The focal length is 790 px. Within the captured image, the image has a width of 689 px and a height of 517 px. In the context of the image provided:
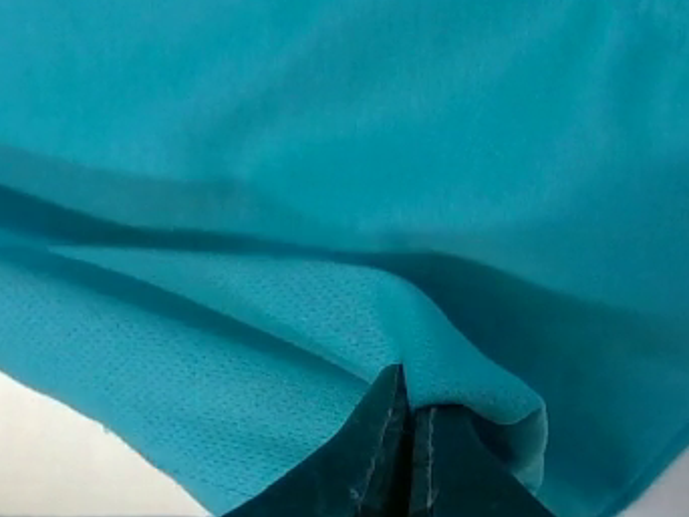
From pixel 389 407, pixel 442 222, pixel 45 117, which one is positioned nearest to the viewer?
pixel 389 407

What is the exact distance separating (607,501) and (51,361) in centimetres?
14.6

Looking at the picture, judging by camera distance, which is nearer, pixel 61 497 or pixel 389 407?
pixel 389 407

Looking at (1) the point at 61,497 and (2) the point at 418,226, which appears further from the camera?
(1) the point at 61,497

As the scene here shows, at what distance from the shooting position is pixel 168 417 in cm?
20.2

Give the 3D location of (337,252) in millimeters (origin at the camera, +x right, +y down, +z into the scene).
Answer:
(-1, -1, 186)

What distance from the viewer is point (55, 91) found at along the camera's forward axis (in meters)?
0.208

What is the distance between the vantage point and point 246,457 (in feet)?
0.636

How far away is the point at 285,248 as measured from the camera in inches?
7.56

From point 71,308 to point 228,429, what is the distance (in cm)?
5.3

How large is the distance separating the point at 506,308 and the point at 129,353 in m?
0.095

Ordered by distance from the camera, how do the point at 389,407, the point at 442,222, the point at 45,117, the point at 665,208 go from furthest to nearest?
1. the point at 45,117
2. the point at 442,222
3. the point at 665,208
4. the point at 389,407

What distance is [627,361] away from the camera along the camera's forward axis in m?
0.167

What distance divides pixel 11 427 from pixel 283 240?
5.02 inches

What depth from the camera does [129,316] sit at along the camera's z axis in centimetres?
20.5

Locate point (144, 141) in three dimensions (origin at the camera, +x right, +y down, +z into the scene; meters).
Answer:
(-0.048, -0.028, 0.200)

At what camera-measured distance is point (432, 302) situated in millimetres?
175

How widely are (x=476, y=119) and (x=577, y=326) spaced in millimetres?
50

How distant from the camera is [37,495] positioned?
0.884ft

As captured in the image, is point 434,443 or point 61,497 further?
point 61,497

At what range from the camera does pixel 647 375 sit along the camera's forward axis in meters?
0.166

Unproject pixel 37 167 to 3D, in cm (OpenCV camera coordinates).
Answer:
(-7.9, -2.3, 21.8)

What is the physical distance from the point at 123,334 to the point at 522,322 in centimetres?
9.9
